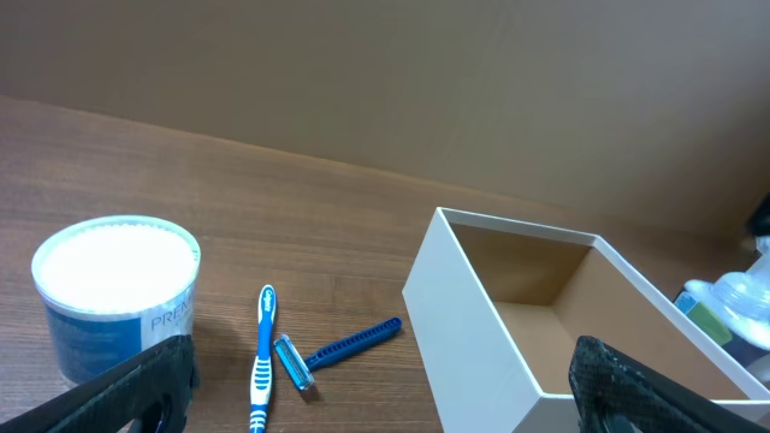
1. what sideways move puts the gripper in line with the blue razor seen at (373,336)?
Left: 1 cm.
2. Does the blue toothbrush seen at (268,302) sit on the left-hand side of the gripper in this picture? True or false?
True.
3. 7 cm forward along the gripper axis — would that still leave it short of the blue razor seen at (373,336)? True or false?
True.
4. Report the depth value at the blue toothbrush seen at (268,302).
32 cm.
